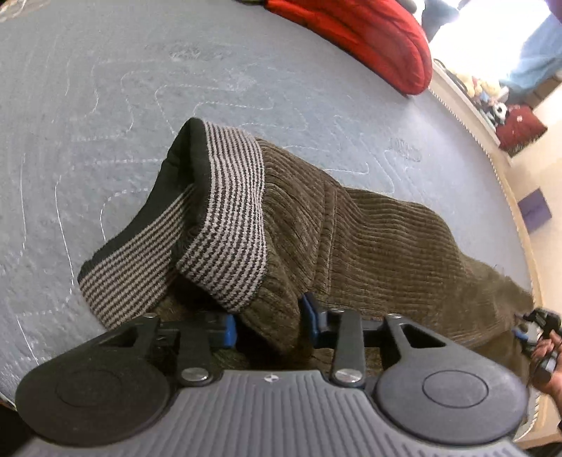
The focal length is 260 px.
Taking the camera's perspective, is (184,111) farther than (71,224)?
Yes

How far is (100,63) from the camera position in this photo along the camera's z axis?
0.718 feet

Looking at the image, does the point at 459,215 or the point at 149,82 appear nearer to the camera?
the point at 149,82

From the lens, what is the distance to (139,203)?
183 mm

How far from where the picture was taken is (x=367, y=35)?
56.4cm

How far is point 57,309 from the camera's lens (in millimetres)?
129

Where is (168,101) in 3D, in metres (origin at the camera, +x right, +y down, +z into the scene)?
(-0.111, -0.143, 0.237)

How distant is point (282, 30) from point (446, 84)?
1084 mm

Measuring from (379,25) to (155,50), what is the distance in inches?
24.78

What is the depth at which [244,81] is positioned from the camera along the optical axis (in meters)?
0.303

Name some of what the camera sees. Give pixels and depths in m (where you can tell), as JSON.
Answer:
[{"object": "grey-and-black striped waistband", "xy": [229, 225]}, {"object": "red knitted garment", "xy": [369, 39], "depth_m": 0.571}, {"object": "grey quilted mattress", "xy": [175, 70], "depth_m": 0.263}]

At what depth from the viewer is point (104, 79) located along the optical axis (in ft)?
0.704

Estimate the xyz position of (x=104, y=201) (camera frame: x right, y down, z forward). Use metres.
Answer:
(-0.131, -0.026, 0.173)

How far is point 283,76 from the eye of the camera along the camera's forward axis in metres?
0.351

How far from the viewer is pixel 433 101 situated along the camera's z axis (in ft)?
2.703

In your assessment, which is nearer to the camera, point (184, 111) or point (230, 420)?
point (230, 420)

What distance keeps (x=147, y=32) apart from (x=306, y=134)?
0.306m

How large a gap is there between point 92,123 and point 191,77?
0.135 meters
